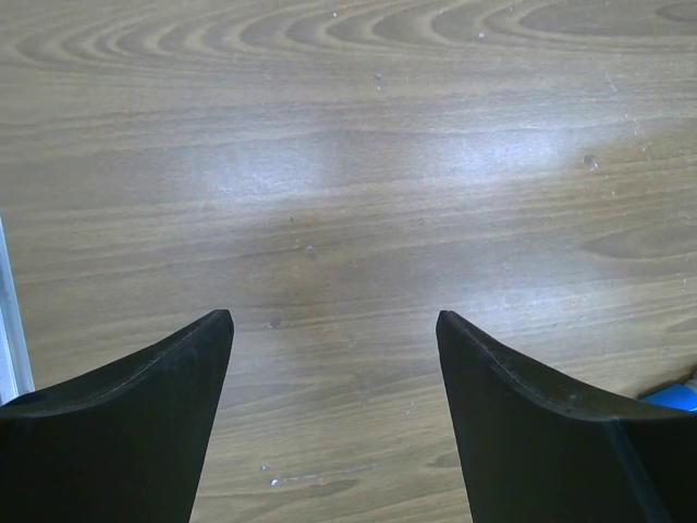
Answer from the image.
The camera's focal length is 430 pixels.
### Depth check: which is nearer the camera, point (175, 378) or point (428, 125)?
point (175, 378)

### Depth check: which is nearer the camera, point (281, 413) or point (104, 421)?
point (104, 421)

### Depth check: which is nearer the camera, point (295, 38) or point (559, 356)?
point (295, 38)

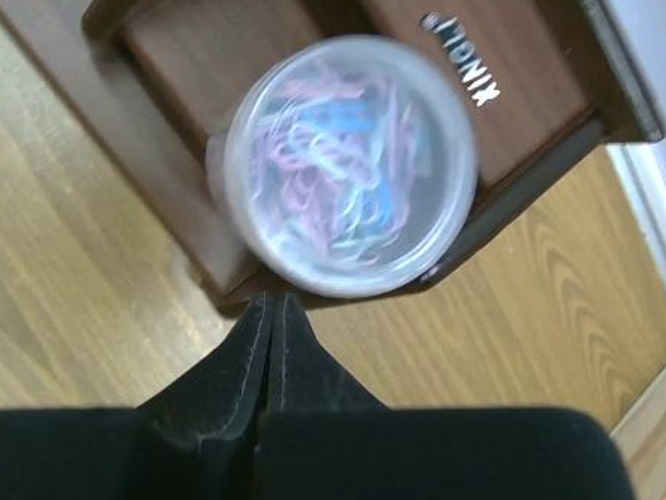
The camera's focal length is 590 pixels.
### Depth check: which is nearer the camera, point (63, 150) or point (540, 221)?
point (63, 150)

### Depth check: which is nearer the camera, point (497, 156) or point (105, 299)?
point (497, 156)

### Depth check: which is nearer the camera, point (44, 256) or point (257, 57)?
point (257, 57)

